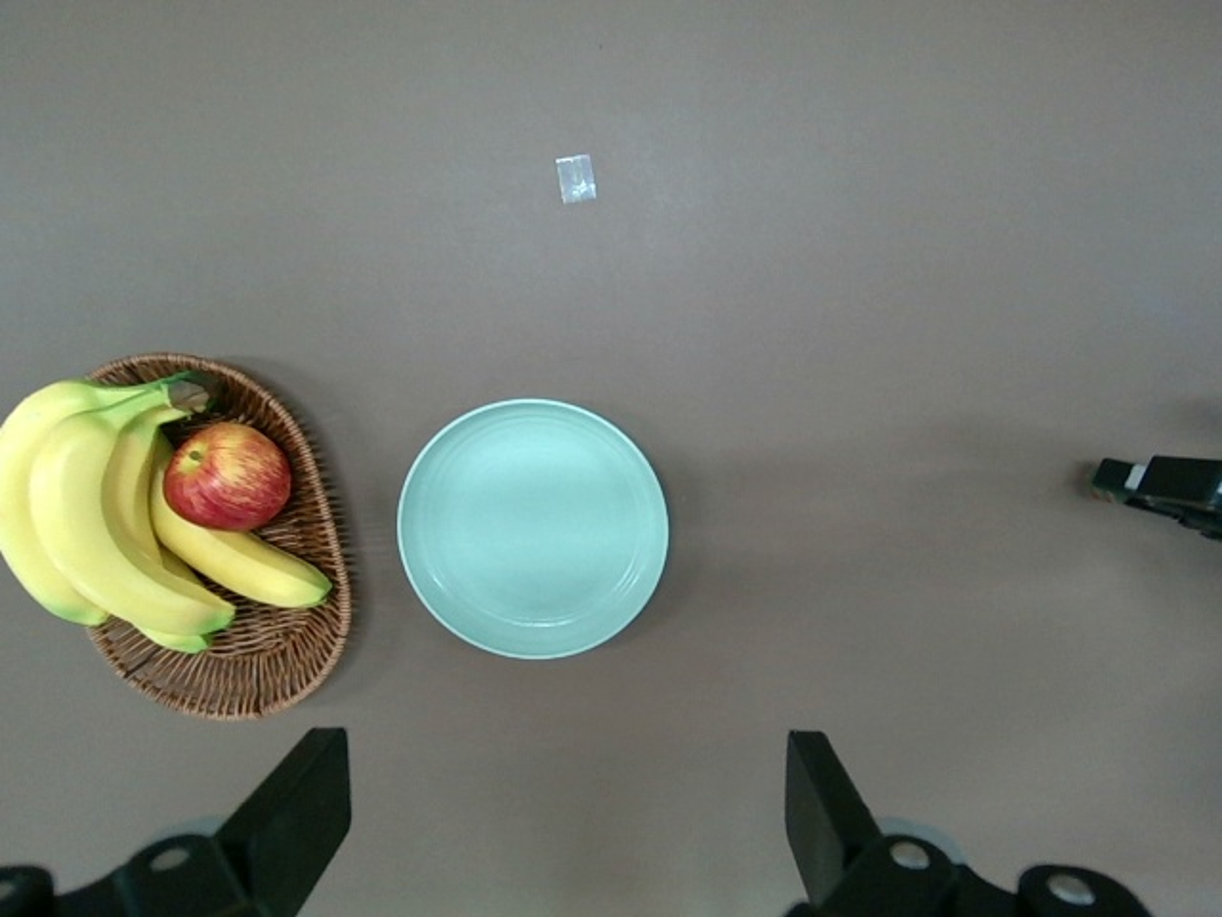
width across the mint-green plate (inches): 7.8
